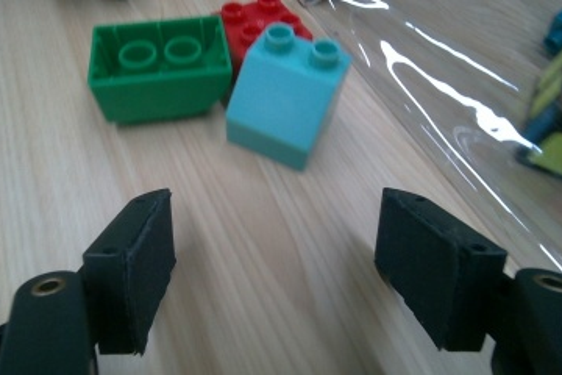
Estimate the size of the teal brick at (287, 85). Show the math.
True span ~ 4.0 cm
Edges: (262, 153), (305, 39)
Span in the image = sqrt((305 - 262)**2 + (153 - 39)**2) = 122 px
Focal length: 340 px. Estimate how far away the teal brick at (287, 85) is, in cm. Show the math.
Depth = focal length * true span / span in the image = 340 * 4.0 / 122 = 11.1 cm
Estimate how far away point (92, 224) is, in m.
0.111
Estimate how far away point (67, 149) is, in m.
0.127
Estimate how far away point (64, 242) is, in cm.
10.8
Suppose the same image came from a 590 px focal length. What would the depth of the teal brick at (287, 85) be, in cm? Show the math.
Depth = focal length * true span / span in the image = 590 * 4.0 / 122 = 19.3 cm
